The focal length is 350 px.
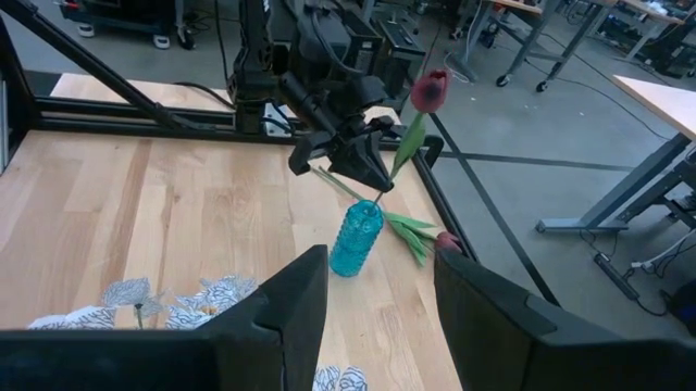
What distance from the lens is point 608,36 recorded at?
596.2cm

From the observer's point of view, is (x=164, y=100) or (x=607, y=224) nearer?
(x=164, y=100)

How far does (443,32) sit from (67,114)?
14.491ft

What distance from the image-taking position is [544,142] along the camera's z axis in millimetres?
2963

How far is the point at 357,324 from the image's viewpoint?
0.503 m

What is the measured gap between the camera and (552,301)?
69.74 inches

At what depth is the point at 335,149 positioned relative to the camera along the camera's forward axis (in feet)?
1.445

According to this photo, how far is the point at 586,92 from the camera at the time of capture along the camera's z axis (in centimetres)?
411.9

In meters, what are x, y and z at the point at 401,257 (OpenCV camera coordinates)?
(0.089, 0.105, 0.609)

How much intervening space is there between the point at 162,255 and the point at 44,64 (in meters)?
2.289

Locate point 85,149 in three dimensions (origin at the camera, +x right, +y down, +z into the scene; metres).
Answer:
(-0.450, -0.082, 0.590)

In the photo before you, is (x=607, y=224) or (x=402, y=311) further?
(x=607, y=224)

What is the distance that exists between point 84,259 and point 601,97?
5.175m

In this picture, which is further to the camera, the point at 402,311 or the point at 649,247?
the point at 649,247

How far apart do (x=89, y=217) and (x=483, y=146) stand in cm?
261.3

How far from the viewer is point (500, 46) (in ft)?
14.818

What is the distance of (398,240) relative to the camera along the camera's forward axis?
2.083ft

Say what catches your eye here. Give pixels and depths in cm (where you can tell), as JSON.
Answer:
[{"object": "blue vase", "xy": [355, 236], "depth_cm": 49.0}, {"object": "red tulip", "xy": [430, 91]}]
